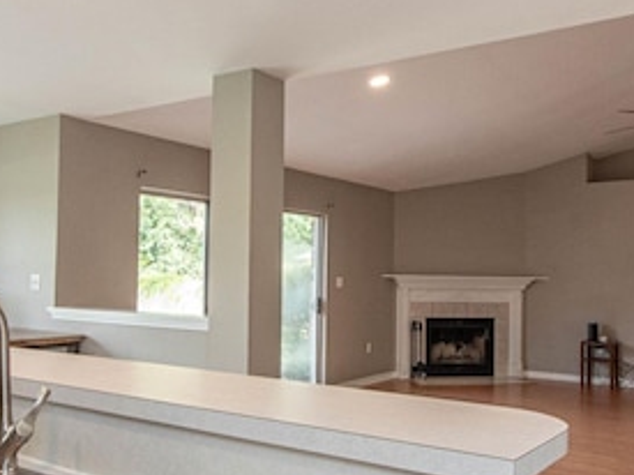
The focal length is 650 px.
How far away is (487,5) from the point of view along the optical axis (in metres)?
2.64

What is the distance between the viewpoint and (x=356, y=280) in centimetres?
756

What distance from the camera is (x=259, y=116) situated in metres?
3.44

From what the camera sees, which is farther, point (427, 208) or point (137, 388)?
point (427, 208)

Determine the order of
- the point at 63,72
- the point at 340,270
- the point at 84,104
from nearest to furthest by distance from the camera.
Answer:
the point at 63,72 → the point at 84,104 → the point at 340,270

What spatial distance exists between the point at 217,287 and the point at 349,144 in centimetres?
286

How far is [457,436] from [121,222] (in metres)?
4.23

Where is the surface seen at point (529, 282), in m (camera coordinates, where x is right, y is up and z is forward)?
(2.67, -0.58, 8.17)

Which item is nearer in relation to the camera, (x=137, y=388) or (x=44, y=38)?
(x=137, y=388)

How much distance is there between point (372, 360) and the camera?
775 cm

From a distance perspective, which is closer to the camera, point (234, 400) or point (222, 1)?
point (234, 400)

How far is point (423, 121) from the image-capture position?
5.60 meters

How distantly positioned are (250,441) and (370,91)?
3863 millimetres

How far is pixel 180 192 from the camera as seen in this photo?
534cm

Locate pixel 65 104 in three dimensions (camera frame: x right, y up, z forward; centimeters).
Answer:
(-161, 84, 424)

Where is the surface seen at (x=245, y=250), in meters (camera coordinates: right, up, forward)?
(-0.36, -0.07, 3.34)

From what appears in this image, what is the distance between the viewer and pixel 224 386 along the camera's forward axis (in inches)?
57.0

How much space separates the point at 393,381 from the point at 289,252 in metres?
2.16

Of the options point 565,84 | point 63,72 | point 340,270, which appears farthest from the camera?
point 340,270

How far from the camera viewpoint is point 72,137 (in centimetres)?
453

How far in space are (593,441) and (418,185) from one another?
400 centimetres

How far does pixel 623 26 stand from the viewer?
420 centimetres

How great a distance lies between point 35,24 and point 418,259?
610 centimetres
